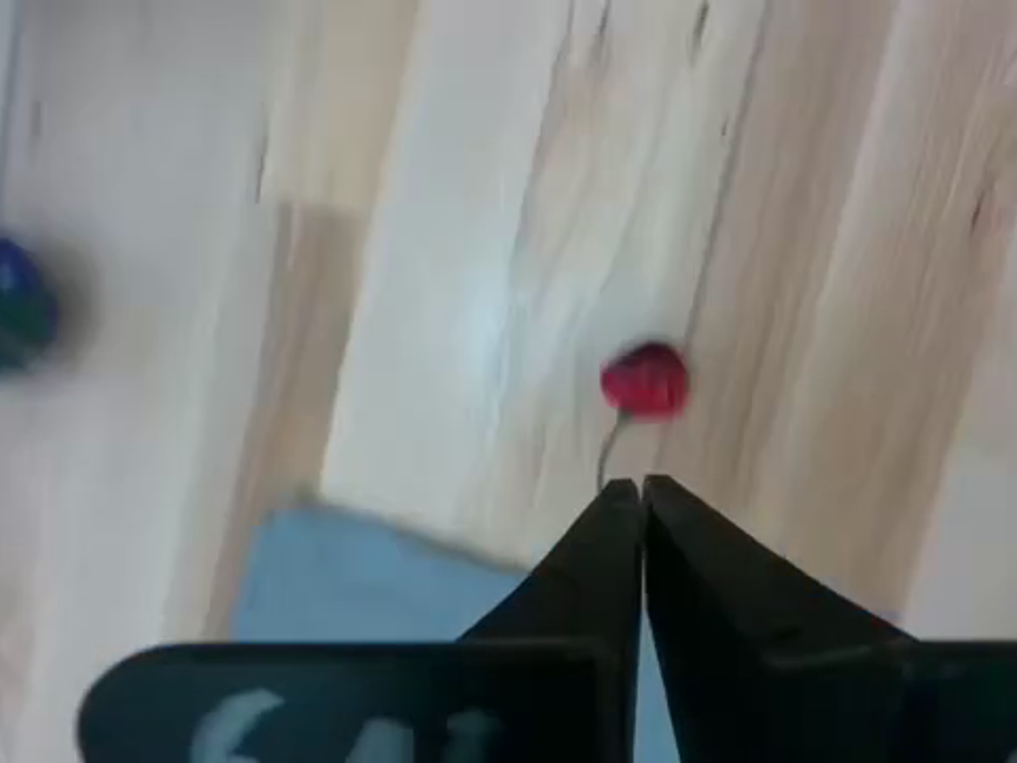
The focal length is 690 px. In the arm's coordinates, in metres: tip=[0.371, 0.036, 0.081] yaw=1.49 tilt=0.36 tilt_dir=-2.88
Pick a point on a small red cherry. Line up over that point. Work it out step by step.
Small red cherry: at (643, 382)
Going straight down, the gripper lands at: (648, 451)
Offset right in the picture ~ -0.002 m
Offset up in the picture ~ 0.020 m
Picture right, in the arm's axes = (cos(yaw), sin(yaw)) = (cos(1.49), sin(1.49)) = (0.081, 0.997)
Picture up, in the arm's axes = (-sin(yaw), cos(yaw)) = (-0.997, 0.081)
Move = offset right * picture right + offset up * picture up = -0.002 * (0.081, 0.997) + 0.020 * (-0.997, 0.081) = (-0.020, 0.000) m
New position = tip + move = (0.371, 0.036) + (-0.020, 0.000) = (0.351, 0.036) m
Distance to move = sqrt((-0.020)**2 + 0.000**2) = 0.02000 m
Lined up before moving (within 0.02 m)? 0.02000 >= 0.02, so no
